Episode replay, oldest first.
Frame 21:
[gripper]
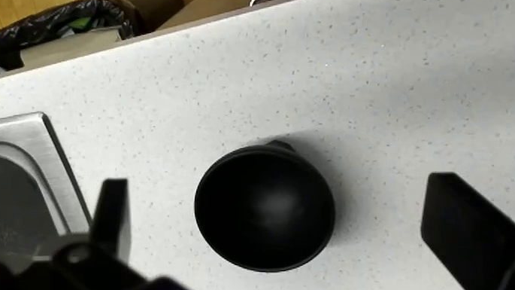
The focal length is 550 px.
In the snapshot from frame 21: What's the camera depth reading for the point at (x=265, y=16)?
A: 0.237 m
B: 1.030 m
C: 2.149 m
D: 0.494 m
D: 0.494 m
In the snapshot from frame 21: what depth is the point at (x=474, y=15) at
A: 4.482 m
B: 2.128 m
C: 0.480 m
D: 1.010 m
C: 0.480 m
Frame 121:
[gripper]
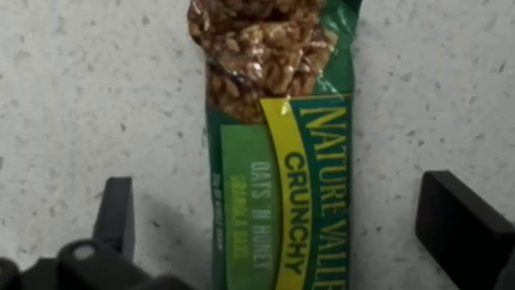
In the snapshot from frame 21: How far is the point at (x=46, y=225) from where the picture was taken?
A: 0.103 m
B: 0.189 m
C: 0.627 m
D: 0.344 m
C: 0.627 m
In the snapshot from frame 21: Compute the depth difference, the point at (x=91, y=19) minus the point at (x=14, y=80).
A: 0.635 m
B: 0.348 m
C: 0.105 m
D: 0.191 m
B: 0.348 m
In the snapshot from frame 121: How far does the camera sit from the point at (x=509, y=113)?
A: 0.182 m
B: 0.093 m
A: 0.182 m
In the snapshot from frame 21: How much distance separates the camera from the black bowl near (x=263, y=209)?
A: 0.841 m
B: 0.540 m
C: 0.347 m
B: 0.540 m
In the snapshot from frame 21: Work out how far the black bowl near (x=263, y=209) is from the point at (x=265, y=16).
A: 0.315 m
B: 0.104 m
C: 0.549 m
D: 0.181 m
D: 0.181 m
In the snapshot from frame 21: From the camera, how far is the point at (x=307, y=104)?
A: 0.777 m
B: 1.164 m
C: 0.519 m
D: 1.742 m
C: 0.519 m
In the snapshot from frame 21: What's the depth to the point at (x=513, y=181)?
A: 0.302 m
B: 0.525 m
B: 0.525 m
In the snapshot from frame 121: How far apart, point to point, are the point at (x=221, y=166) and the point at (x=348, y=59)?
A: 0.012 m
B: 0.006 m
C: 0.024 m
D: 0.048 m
D: 0.048 m
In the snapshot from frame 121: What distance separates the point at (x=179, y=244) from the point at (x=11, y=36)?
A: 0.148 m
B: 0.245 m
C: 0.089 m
C: 0.089 m
